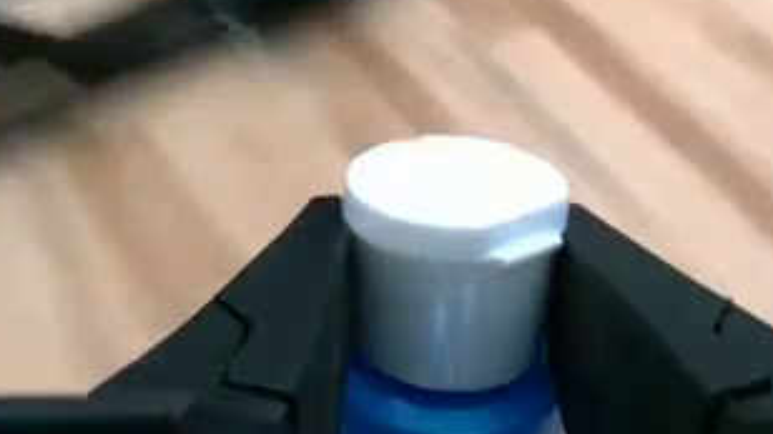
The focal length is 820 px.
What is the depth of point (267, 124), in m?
0.555
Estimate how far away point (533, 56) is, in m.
0.582
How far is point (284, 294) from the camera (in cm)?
7.6
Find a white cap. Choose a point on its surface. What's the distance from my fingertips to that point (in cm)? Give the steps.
Where the fingertips would meet: pixel (445, 238), depth ≈ 10.9 cm
White cap: pixel (455, 209), depth ≈ 9.1 cm
Forward = object depth − fingertip depth = 9.1 − 10.9 = -1.8 cm
Right of the fingertips ≈ -0.1 cm
Down from the fingertips ≈ -0.6 cm
Straight-line distance = √(forward² + right² + down²) = √((-1.8)² + (-0.1)² + (-0.6)²) = 1.9 cm
